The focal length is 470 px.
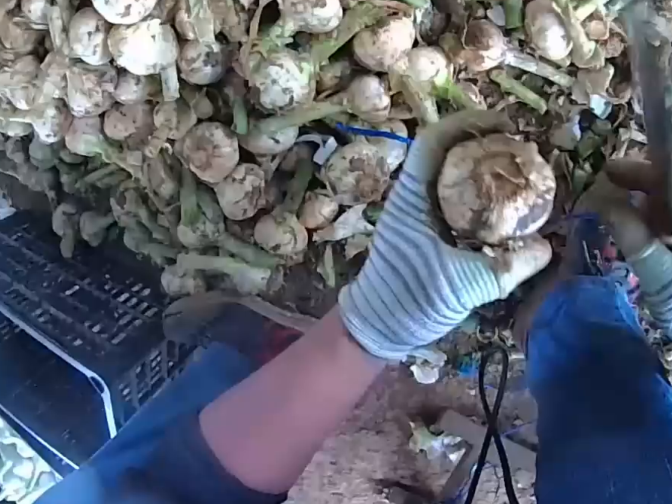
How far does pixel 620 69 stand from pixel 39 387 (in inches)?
39.20

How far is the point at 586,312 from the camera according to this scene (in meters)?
0.350

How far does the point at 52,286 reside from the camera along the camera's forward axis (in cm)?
59.6

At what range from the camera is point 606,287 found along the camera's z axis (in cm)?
36.6

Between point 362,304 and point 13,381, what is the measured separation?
31.76 inches

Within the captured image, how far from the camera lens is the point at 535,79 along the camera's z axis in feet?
1.352

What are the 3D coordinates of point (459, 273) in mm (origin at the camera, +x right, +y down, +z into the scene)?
(60, 10, 223)

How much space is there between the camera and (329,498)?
77.9 cm

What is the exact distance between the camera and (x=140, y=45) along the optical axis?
30.4 centimetres

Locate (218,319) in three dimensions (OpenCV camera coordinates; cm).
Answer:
(-14.5, 8.3, 56.0)

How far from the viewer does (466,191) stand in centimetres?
22.1

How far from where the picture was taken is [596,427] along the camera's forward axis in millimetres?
248

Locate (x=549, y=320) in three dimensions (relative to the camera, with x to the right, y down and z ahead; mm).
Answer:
(190, 59, 384)

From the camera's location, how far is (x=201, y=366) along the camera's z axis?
538mm

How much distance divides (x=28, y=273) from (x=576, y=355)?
722 millimetres
